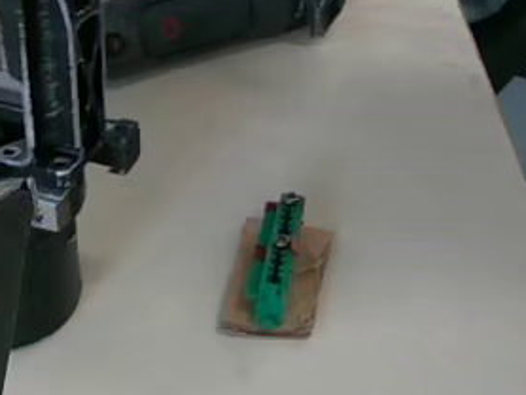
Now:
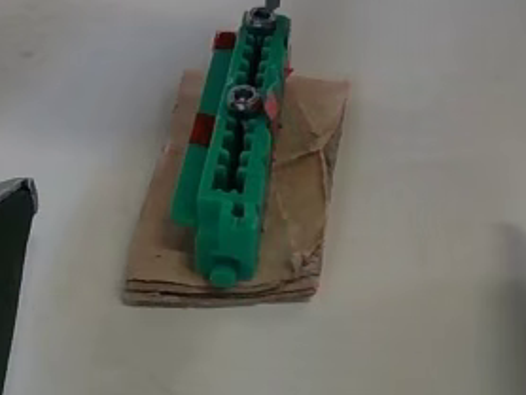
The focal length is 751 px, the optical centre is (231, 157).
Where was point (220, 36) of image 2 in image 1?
[267, 204]
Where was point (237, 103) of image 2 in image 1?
[278, 242]
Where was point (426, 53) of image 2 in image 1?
[378, 217]
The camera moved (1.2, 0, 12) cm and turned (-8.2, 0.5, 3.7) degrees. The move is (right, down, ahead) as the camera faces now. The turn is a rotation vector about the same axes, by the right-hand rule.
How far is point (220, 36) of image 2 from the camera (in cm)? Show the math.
Match in image 1: (267, 204)
Lens distortion: small
Without the rotation = (267, 204) rotated by (8.2, -0.5, -3.7) degrees = (260, 94)
Shift in y = 94 - 36 = 58 px
Pixels from centre = 94 - 157 = -63 px
Depth = (focal length * move down - pixels from centre * move ahead) / shift = (751 * 0 - (-63) * 12) / 58 = (0 - (-756)) / 58 = 756 / 58 = 13.0 cm
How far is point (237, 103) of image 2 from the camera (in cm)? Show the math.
Match in image 1: (278, 242)
Lens distortion: small
Without the rotation = (278, 242) rotated by (8.2, -0.5, -3.7) degrees = (273, 131)
Shift in x = 273 - 237 = 36 px
Pixels from centre = 273 - 231 = 42 px
Depth = (focal length * move right - pixels from centre * move ahead) / shift = (751 * 1.2 - 42 * 12) / 36 = (901.2 - 504) / 36 = 397.2 / 36 = 11.0 cm
